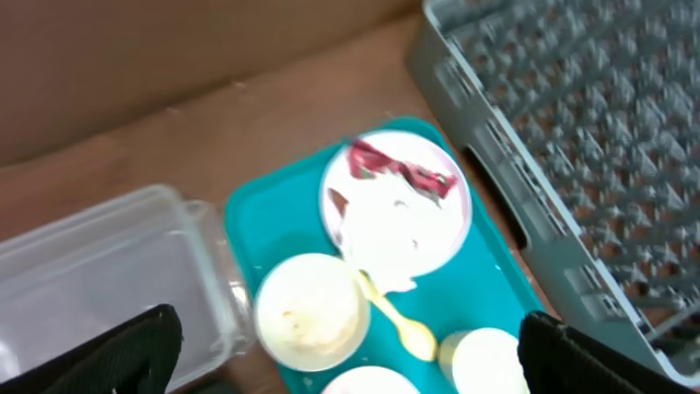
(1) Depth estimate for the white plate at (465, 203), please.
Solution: Roughly 45.4 cm from the viewpoint.
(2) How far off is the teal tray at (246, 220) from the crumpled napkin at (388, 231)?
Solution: Straight line: 18.0 cm.
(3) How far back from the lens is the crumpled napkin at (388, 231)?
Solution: About 45.1 cm from the camera.
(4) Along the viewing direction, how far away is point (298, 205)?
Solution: Approximately 45.8 cm.
